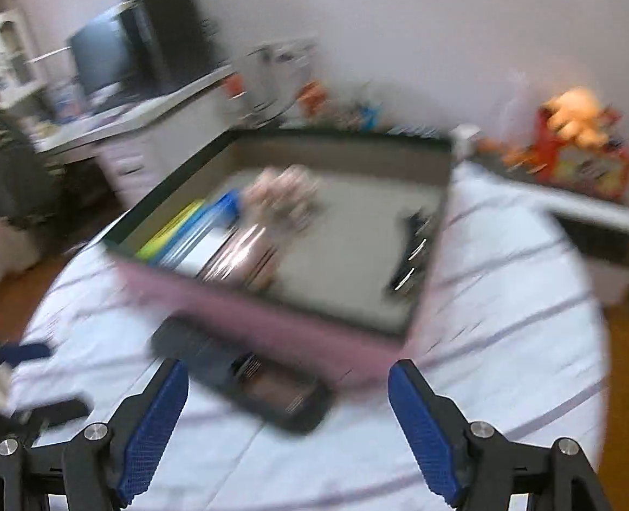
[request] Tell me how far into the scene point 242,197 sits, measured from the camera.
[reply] I'd estimate 37.4 centimetres.
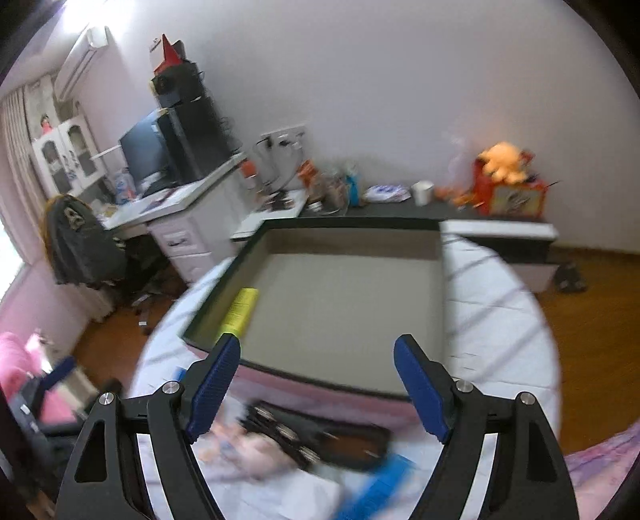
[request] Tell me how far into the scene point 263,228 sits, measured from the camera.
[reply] I'd estimate 39.4 centimetres.
